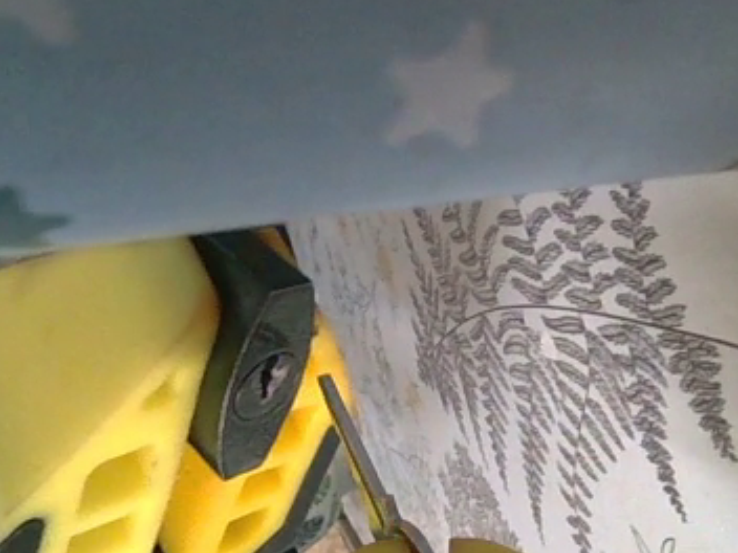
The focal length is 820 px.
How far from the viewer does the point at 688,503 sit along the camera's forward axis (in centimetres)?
11.0

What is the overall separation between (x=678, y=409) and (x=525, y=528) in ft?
0.288

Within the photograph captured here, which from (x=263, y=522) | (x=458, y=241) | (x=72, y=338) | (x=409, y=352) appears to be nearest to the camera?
(x=72, y=338)

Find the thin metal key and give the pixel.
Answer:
(363, 476)

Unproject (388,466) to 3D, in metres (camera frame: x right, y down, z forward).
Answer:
(0.009, 0.081, 0.350)

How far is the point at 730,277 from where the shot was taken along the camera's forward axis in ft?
0.291

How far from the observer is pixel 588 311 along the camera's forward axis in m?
0.126

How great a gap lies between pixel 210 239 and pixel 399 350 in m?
0.171

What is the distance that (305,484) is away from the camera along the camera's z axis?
5.71 inches

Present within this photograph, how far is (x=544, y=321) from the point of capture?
0.474 ft

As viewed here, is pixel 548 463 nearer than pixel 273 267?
No

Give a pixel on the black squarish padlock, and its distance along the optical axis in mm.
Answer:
(254, 367), 107 mm

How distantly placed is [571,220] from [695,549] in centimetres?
5.0

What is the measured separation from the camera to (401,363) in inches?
10.71

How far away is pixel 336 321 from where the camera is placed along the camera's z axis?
0.389 metres

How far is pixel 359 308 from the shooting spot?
0.323 meters

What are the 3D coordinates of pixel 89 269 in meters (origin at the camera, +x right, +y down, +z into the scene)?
(-0.035, -0.001, 0.105)

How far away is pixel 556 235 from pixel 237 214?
0.088m

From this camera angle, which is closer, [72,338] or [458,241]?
[72,338]
